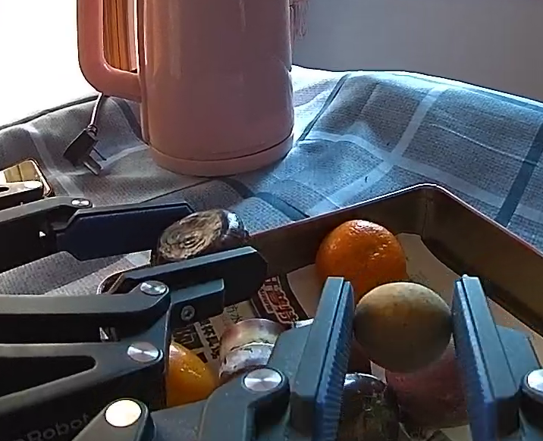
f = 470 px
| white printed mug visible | No |
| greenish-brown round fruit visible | Yes |
